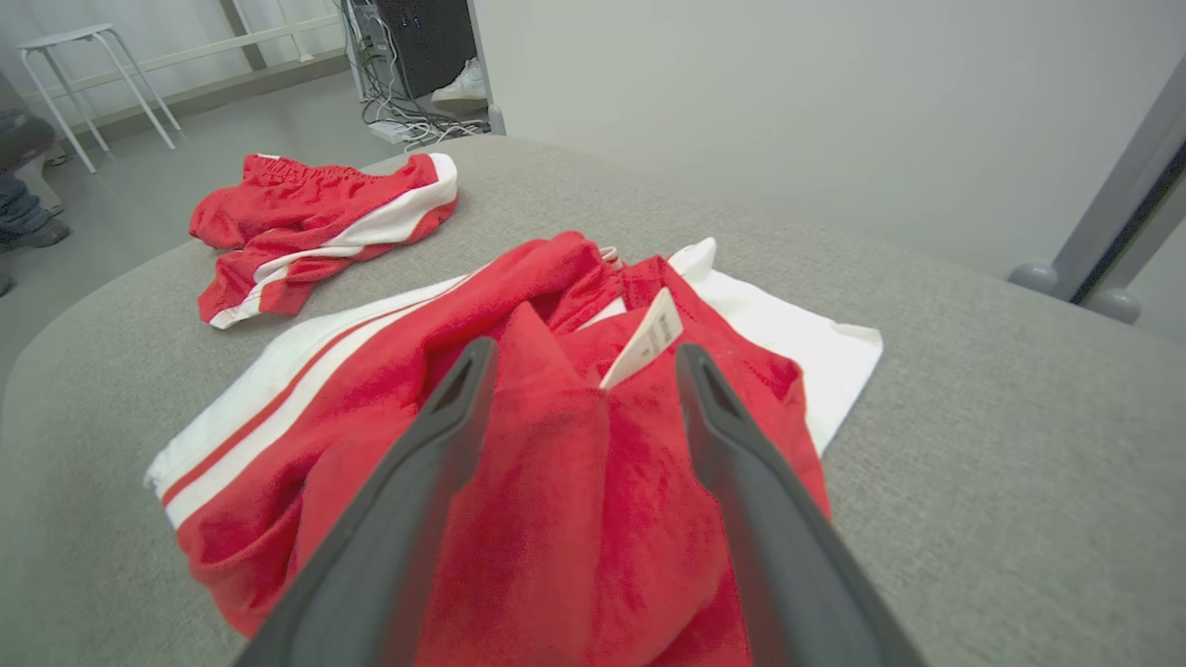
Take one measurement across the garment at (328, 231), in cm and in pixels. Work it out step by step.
Actual span ≈ 17.4 cm
Opposite edges: (208, 245), (446, 218)
Apparent span = √((446 - 208)² + (245 - 218)²) = 240 px
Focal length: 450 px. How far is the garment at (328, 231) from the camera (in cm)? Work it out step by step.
Depth = focal length · actual span / apparent span = 450 · 17.4 / 240 = 32.6 cm
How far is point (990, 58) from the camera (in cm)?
38.9
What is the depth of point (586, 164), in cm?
42.8
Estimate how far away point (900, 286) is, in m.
0.254
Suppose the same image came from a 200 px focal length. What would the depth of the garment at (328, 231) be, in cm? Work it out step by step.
Depth = focal length · actual span / apparent span = 200 · 17.4 / 240 = 14.5 cm
